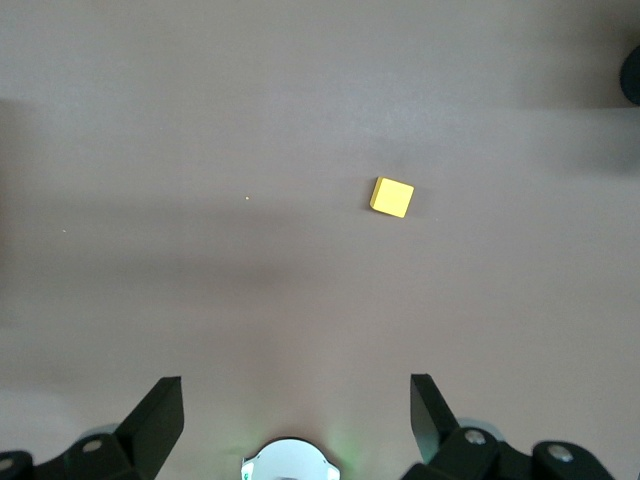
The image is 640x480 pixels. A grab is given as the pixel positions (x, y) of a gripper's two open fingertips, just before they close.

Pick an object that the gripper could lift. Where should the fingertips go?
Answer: [[367, 188], [411, 202]]

